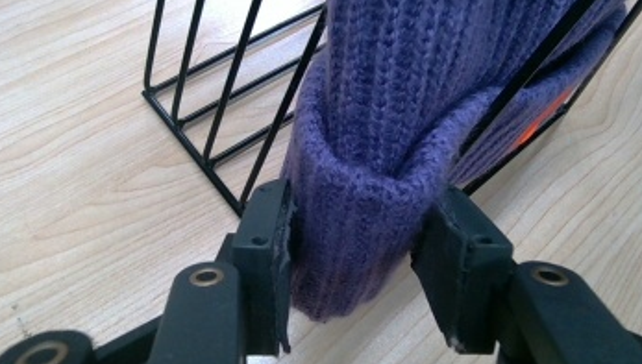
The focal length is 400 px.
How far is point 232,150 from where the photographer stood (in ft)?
0.69

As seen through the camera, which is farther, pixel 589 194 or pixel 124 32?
pixel 124 32

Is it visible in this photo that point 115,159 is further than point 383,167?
Yes

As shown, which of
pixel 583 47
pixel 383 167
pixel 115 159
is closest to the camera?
pixel 383 167

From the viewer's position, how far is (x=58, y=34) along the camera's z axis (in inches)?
9.75

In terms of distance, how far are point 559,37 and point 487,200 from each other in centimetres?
13.4

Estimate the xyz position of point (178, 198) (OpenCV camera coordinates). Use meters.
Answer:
(-0.070, 0.008, 0.196)

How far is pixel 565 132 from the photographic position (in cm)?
23.4

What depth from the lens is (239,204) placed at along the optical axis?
0.20 m

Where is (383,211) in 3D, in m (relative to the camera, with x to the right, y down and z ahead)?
(0.012, 0.006, 0.075)

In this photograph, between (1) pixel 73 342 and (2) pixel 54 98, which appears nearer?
(1) pixel 73 342

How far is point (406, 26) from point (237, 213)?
14.3 cm

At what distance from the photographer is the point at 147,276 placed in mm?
177

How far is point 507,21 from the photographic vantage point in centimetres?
8.5

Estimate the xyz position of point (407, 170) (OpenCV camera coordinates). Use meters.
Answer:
(0.016, -0.002, 0.077)

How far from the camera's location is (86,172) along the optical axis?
200mm

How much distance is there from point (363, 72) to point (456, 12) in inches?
0.76

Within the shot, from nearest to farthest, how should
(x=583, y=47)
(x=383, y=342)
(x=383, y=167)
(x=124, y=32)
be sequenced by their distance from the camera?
(x=383, y=167), (x=583, y=47), (x=383, y=342), (x=124, y=32)

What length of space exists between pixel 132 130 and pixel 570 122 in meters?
0.25

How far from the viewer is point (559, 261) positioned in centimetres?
19.3

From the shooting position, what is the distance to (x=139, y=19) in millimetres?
260

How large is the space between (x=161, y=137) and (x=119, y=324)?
0.10 meters

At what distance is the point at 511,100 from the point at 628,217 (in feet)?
0.55
